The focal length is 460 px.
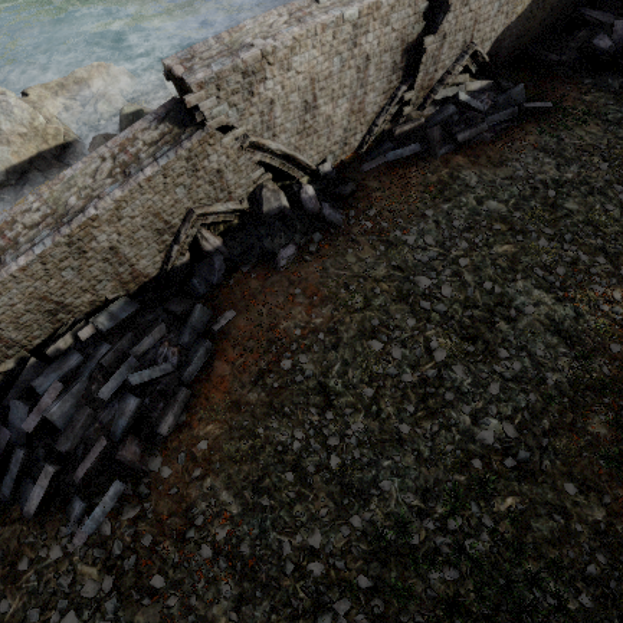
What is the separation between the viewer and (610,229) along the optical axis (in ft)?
26.7

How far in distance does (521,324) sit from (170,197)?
18.4 ft

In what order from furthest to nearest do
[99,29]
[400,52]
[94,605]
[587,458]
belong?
[99,29] → [400,52] → [587,458] → [94,605]

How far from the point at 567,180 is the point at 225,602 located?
28.3ft

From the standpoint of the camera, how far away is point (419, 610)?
18.3 feet

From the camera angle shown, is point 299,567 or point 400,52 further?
point 400,52

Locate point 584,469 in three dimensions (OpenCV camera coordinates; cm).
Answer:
(343, 195, 636)

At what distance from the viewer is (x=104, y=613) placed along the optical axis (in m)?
5.51

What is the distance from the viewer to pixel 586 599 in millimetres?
5722

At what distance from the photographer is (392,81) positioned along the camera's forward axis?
821cm

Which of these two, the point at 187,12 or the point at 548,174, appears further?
the point at 187,12

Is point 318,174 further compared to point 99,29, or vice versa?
point 99,29

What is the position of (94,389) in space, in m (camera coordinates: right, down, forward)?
(-3.12, 1.09, 6.50)

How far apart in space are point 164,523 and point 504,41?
416 inches

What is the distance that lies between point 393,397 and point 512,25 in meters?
7.88

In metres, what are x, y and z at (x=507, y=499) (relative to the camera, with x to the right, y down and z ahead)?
(2.38, 2.28, 6.17)

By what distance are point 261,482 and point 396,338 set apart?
2799 millimetres

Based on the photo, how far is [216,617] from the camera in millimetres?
5509

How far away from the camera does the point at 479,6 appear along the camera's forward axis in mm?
7918

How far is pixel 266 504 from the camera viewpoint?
6.03 metres

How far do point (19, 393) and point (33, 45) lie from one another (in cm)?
1641

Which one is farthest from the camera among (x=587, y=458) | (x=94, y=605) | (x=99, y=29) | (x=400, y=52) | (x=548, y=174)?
(x=99, y=29)

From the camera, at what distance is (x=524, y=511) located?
20.1 ft
